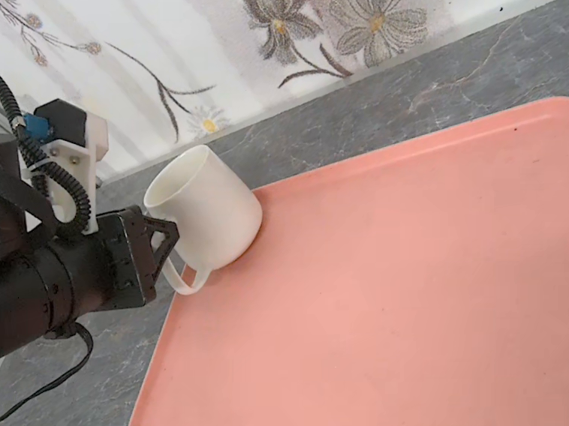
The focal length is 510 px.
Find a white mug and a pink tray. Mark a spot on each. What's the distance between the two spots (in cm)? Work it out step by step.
White mug: pixel (206, 212), depth ≈ 46.8 cm
Pink tray: pixel (409, 313), depth ≈ 35.3 cm
Gap in the image plane ≈ 16.6 cm
Depth gap = 46.8 - 35.3 = 11.5 cm
Total distance = √(gap in the image plane² + depth gap²) = √(16.6² + 11.5²) = 20.2 cm
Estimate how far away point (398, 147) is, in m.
0.434
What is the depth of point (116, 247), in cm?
35.7
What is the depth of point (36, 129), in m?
0.355
